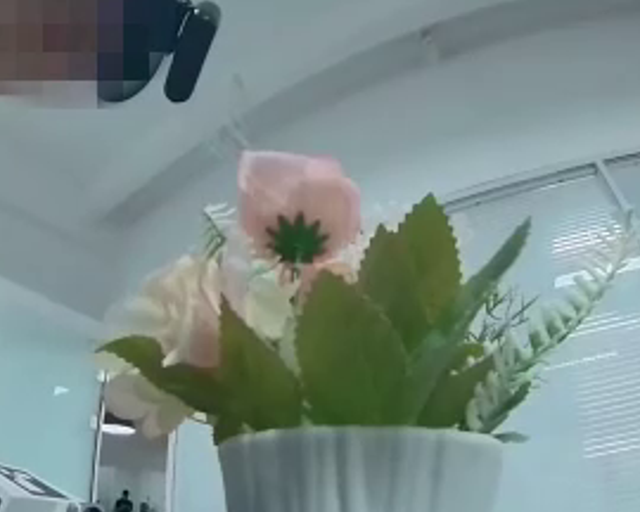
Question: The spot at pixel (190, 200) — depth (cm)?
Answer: The camera is 272.3 cm from the spot at pixel (190, 200).

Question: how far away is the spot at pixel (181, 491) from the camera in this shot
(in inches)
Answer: Roughly 54.2 in.

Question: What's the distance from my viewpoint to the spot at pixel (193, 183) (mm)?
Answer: I'd say 2770 mm.

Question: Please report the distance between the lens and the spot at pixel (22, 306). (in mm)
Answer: Its depth is about 2163 mm.

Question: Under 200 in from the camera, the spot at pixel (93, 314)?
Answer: yes

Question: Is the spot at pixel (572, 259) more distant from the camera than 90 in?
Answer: no

